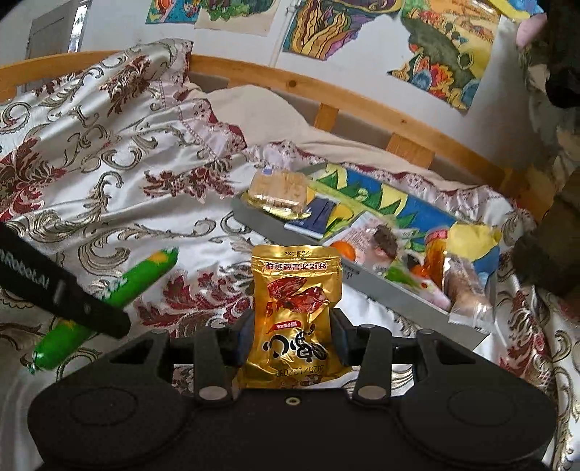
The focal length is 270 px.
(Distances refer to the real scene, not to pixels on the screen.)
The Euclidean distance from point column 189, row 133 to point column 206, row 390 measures 0.526 m.
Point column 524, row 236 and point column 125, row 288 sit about 0.454 m from each other.
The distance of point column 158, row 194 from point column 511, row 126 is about 0.838 m.
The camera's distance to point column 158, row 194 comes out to 0.334 m.
